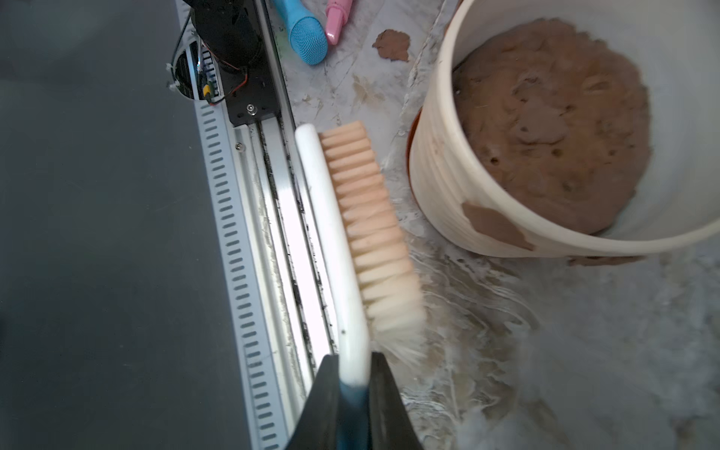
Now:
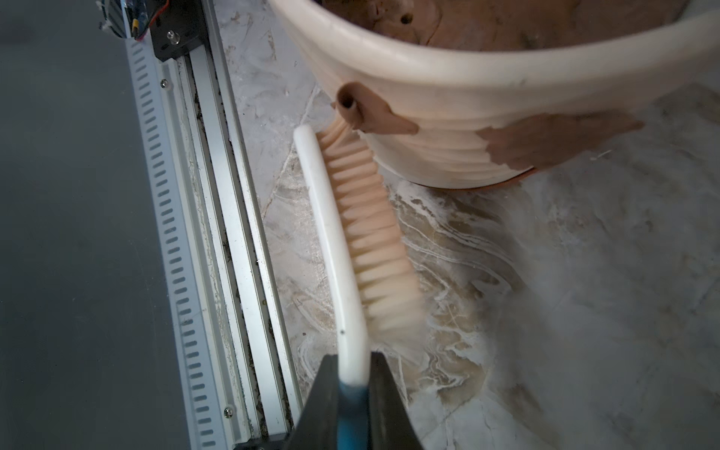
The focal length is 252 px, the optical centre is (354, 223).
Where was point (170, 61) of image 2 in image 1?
[243, 126]
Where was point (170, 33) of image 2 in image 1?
[250, 106]
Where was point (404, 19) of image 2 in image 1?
[491, 160]
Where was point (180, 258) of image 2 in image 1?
[249, 303]
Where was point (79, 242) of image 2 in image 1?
[131, 287]
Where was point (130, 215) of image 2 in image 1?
[194, 261]
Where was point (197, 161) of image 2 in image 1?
[267, 216]
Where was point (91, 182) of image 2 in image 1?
[148, 228]
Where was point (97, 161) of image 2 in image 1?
[157, 208]
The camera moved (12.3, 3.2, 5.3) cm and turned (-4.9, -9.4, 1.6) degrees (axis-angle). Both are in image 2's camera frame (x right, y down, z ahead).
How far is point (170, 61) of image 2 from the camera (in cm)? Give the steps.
In image 1: (243, 126)
Lens distortion: small, but non-square pixels can throw off triangulation
Estimated depth ≈ 30.5 cm
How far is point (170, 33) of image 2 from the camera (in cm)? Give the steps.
In image 1: (250, 106)
Lens distortion: small, but non-square pixels can throw off triangulation
Estimated depth ≈ 29.0 cm
